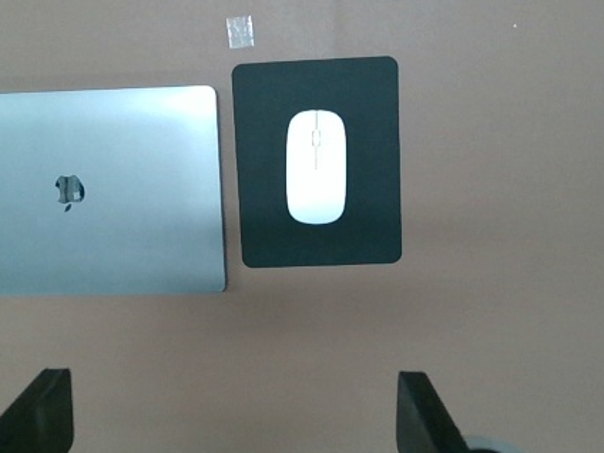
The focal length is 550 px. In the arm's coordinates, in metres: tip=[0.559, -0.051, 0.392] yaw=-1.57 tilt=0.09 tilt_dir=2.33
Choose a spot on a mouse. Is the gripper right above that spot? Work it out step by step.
Mouse: pixel (315, 140)
Spot straight below the gripper: (286, 178)
Gap right in the image ≈ 0.030 m
Gap up in the image ≈ 0.038 m
Image right, in the arm's axes = (cos(yaw), sin(yaw)) = (cos(-1.57), sin(-1.57)) = (0.001, -1.000)
Image up, in the arm's axes = (-sin(yaw), cos(yaw)) = (1.000, 0.001)
Move = gap right · image right + gap up · image up = 0.030 · (0.001, -1.000) + 0.038 · (1.000, 0.001) = (0.038, -0.030) m
Goal = tip + move = (0.559, -0.051) + (0.038, -0.030) = (0.597, -0.081) m
Length of the move = √(0.038² + (-0.030)²) = 0.048 m
Lined up (within 0.02 m)? 0.048 ≥ 0.02, so no
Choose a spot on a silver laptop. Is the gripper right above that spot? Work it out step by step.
Silver laptop: pixel (69, 191)
Spot straight below the gripper: (286, 178)
Gap right in the image ≈ -0.221 m
Gap up in the image ≈ -0.010 m
Image right, in the arm's axes = (cos(yaw), sin(yaw)) = (cos(-1.57), sin(-1.57)) = (0.001, -1.000)
Image up, in the arm's axes = (-sin(yaw), cos(yaw)) = (1.000, 0.001)
Move = gap right · image right + gap up · image up = -0.221 · (0.001, -1.000) + (-0.010) · (1.000, 0.001) = (-0.010, 0.221) m
Goal = tip + move = (0.559, -0.051) + (-0.010, 0.221) = (0.549, 0.170) m
Length of the move = √((-0.010)² + 0.221²) = 0.221 m
Lined up (within 0.02 m)? 0.221 ≥ 0.02, so no
